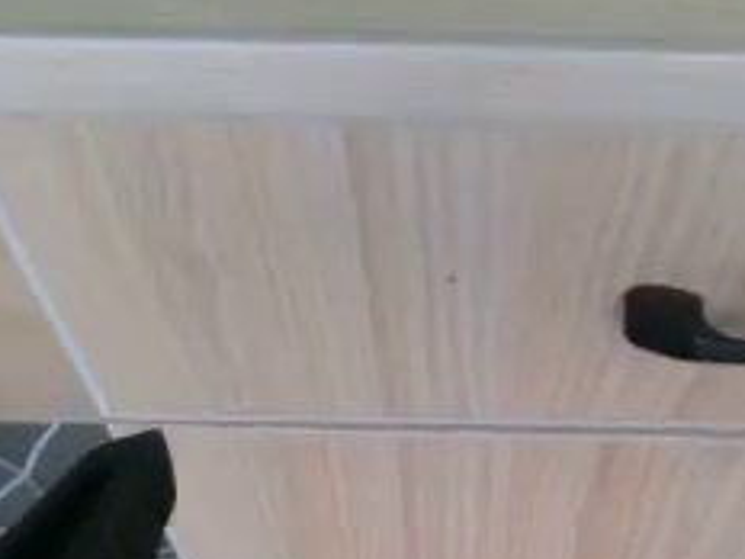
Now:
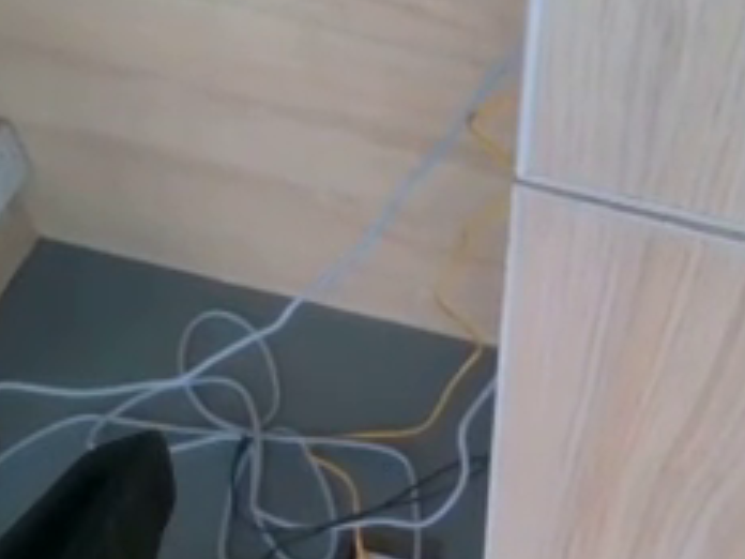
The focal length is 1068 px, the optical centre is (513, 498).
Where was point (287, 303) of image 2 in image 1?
[44, 431]
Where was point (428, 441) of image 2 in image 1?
hidden
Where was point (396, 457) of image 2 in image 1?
out of view
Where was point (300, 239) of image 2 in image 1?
[37, 366]
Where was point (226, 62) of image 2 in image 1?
out of view
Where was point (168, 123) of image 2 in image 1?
out of view
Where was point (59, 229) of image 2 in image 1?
out of view
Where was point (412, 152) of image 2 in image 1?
hidden
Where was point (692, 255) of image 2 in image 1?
[330, 448]
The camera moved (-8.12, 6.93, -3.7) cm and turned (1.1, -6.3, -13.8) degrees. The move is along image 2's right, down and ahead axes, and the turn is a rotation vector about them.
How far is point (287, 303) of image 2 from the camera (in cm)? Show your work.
Match in image 1: (44, 431)
Lens distortion: small
Corrected for the turn = (44, 431) rotated by (-1.1, 6.3, 13.8) degrees = (203, 362)
Parallax in x = 203 - 287 = -84 px
Pixels from centre = 203 - 513 = -310 px
Depth = (focal length * move right - pixels from centre * move ahead) / parallax = (1068 * (-8.12) - (-310) * (-3.7)) / (-84) = (-8672.16 - 1147) / (-84) = -9819.16 / (-84) = 116.9 cm
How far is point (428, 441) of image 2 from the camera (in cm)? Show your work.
Match in image 1: hidden, so can't triangulate
Depth by eye ~ 110.4 cm
